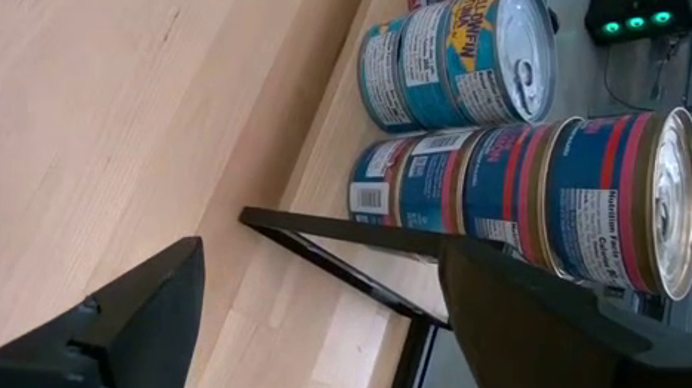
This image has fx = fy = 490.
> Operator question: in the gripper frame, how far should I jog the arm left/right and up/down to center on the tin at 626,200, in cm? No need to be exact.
Right 13 centimetres; down 2 centimetres
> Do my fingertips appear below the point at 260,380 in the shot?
No
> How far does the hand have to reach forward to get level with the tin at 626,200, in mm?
Around 85 millimetres
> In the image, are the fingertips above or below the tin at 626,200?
Below
